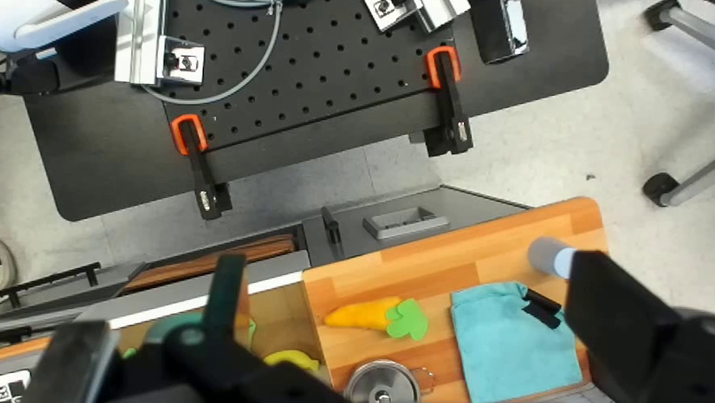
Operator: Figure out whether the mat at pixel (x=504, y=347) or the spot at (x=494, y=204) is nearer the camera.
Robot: The mat at pixel (x=504, y=347).
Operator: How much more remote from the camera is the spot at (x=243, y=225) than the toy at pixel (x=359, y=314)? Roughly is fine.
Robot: 574 millimeters.
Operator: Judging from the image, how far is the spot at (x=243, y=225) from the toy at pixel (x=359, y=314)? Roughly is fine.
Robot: 639 millimeters.
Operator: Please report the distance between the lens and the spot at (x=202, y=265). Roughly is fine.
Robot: 1051 millimeters.
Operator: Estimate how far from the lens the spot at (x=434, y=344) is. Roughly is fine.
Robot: 811 millimeters.
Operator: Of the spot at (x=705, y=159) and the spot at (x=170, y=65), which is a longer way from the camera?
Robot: The spot at (x=705, y=159).
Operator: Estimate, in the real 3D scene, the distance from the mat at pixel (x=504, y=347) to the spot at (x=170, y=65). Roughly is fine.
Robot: 551 millimeters.
